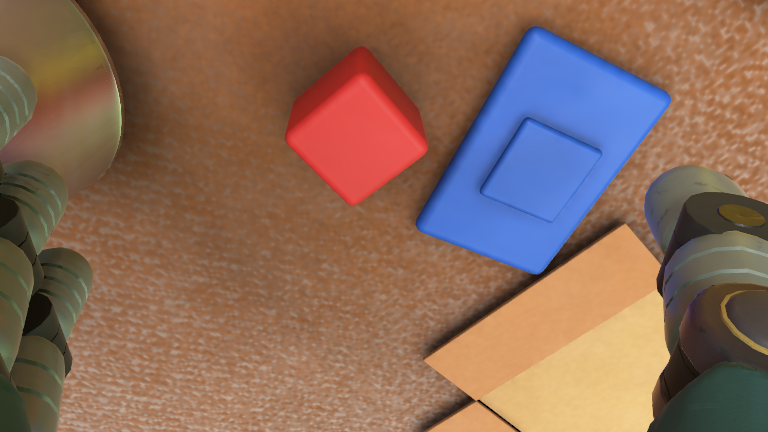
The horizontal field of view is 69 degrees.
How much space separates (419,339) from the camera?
38.9cm

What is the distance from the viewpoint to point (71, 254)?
21.2 centimetres

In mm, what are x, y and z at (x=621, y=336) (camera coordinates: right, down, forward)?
(164, 83, 386)

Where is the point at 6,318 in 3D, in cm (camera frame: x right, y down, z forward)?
(-9.2, 2.5, 13.7)

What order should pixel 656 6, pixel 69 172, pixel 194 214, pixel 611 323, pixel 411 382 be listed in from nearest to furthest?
pixel 69 172 → pixel 656 6 → pixel 194 214 → pixel 611 323 → pixel 411 382

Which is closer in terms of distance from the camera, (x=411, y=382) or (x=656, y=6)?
(x=656, y=6)

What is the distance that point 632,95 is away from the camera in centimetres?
28.7

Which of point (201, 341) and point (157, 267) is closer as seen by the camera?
point (157, 267)

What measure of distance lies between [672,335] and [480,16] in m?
0.185

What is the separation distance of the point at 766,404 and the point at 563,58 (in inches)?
8.13

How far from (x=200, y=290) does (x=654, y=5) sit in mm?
304

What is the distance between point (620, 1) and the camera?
0.899 ft

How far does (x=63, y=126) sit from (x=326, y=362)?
0.782ft

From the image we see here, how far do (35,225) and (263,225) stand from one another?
164mm

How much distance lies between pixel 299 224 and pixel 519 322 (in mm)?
158

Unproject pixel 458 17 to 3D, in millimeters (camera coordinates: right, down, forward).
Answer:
(37, -98, 275)

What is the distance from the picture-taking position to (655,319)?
379 mm

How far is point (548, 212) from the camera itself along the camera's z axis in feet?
1.037

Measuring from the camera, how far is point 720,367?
0.115 meters

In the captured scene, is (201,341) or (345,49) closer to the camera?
(345,49)

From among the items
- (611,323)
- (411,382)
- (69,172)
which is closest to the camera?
(69,172)

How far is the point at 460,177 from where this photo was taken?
30.9 cm

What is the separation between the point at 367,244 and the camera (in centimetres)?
34.4
